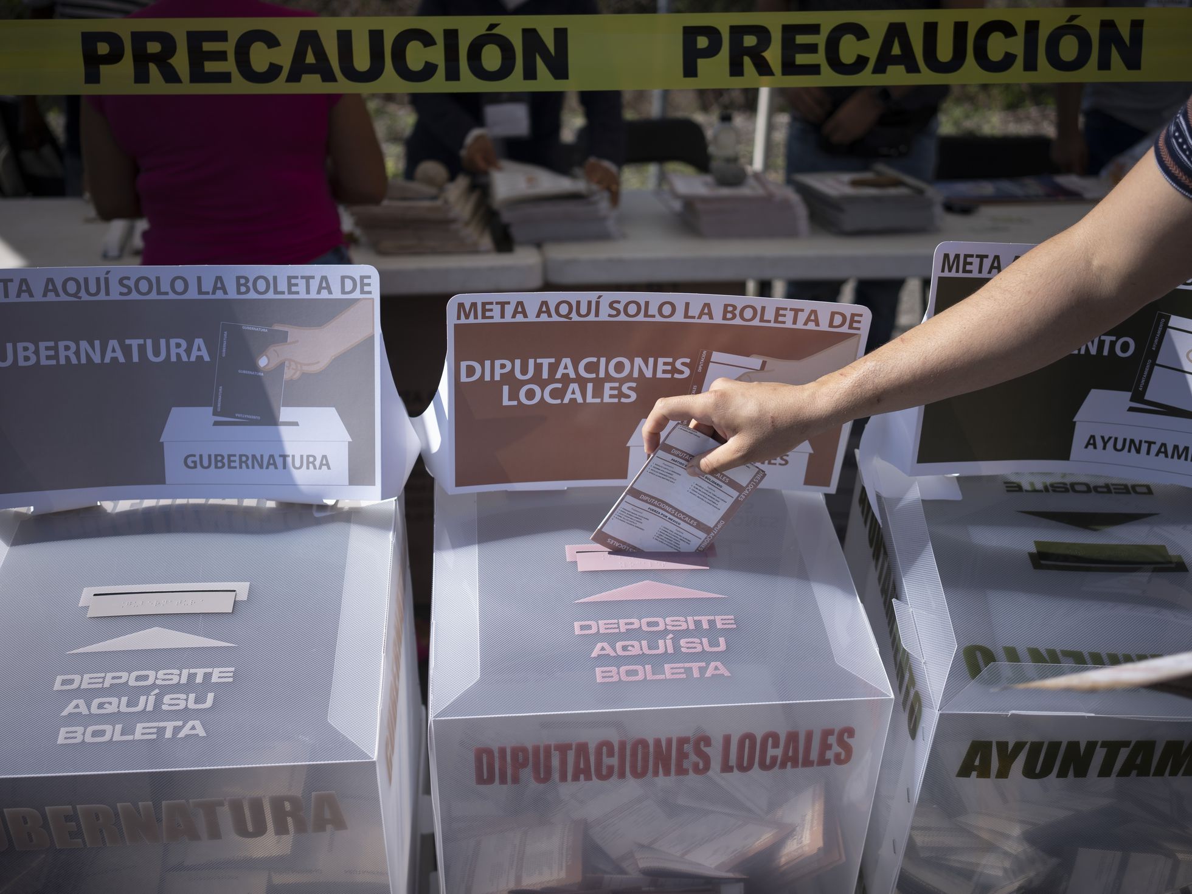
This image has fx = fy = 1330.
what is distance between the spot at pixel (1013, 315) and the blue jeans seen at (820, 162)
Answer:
About 1.8 meters.
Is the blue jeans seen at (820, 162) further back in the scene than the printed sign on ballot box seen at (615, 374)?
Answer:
Yes.
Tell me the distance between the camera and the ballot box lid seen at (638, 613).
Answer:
About 1.2 meters.
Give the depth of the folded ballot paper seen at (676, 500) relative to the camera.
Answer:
About 1.3 meters.
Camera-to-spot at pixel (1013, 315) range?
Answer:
About 1.2 meters.
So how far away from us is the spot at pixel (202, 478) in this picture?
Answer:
About 1.3 meters.
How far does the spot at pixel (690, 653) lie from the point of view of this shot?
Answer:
About 1.2 meters.
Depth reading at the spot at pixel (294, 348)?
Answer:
About 1.3 meters.
